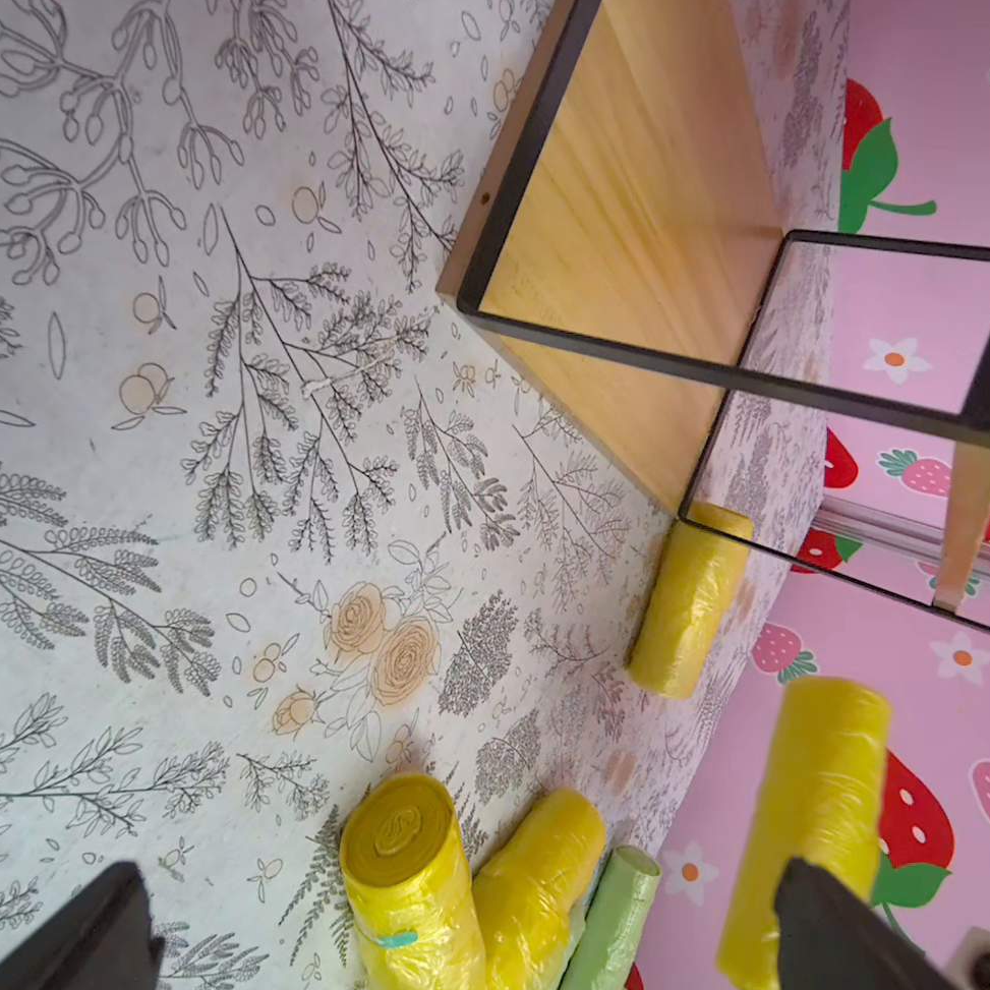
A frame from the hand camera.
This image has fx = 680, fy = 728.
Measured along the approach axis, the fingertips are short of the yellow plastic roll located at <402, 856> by 12 centimetres.
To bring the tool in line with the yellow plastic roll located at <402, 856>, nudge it left.
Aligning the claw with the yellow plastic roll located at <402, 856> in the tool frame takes 3 centimetres left and 15 centimetres down.
